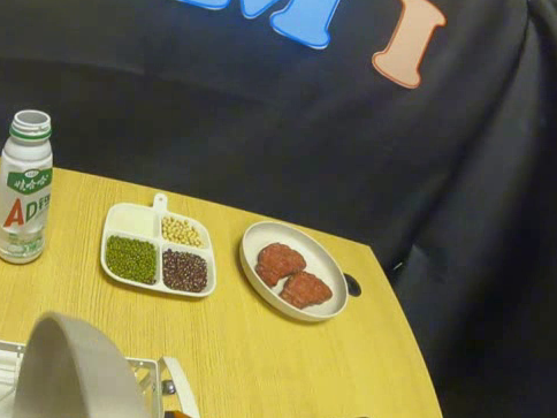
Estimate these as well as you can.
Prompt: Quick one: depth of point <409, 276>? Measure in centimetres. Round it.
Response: I'd estimate 107 cm.

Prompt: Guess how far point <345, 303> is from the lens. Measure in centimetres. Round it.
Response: Somewhere near 58 cm.

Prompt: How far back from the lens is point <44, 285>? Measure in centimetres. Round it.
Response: Around 35 cm.

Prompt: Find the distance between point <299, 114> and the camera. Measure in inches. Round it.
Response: I'd estimate 31 in.

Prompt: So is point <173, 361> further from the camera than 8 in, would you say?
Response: yes

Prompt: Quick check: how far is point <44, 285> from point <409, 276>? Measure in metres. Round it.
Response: Just about 0.98 m.

